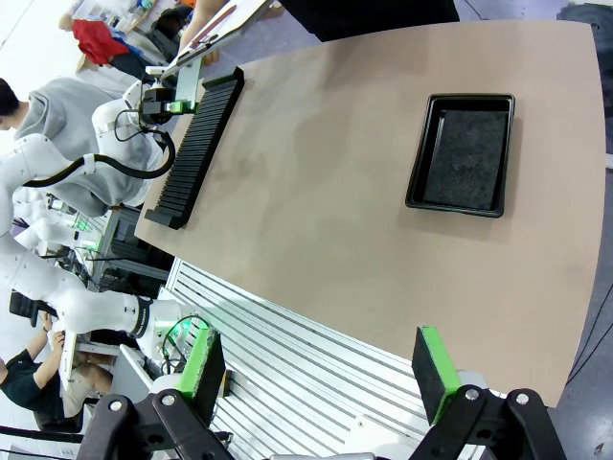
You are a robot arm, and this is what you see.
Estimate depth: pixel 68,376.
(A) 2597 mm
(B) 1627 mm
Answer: (B) 1627 mm
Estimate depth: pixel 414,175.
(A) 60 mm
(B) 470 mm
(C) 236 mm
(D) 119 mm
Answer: (B) 470 mm
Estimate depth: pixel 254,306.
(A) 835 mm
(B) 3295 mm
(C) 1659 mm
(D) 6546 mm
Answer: (A) 835 mm
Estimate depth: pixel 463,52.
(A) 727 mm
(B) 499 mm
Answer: (B) 499 mm
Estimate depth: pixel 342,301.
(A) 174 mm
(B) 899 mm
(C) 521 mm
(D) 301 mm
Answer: (C) 521 mm
